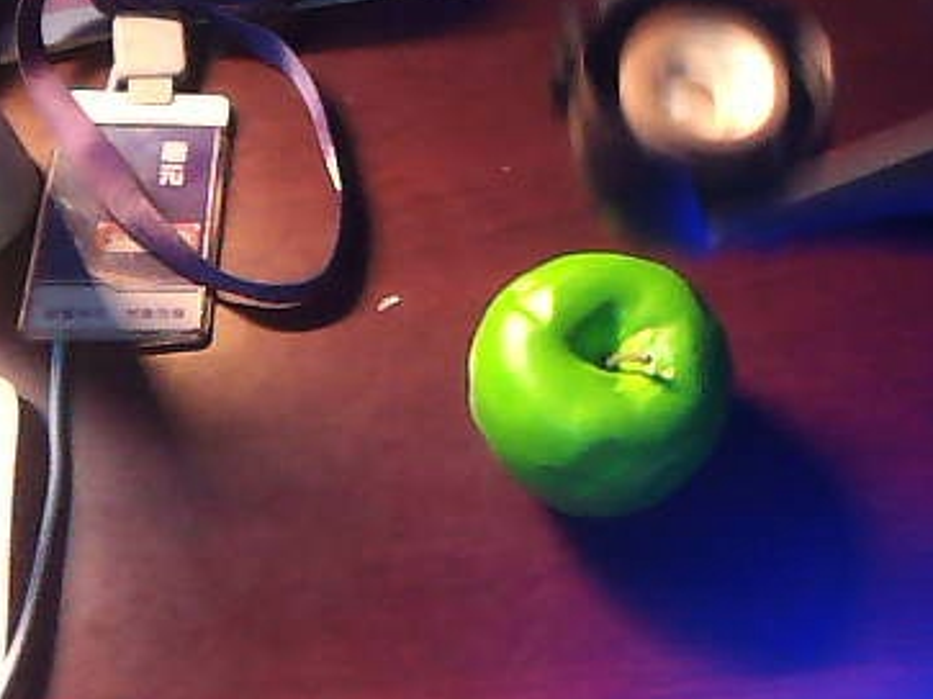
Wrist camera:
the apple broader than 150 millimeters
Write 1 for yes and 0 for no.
0
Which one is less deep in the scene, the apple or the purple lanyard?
the apple
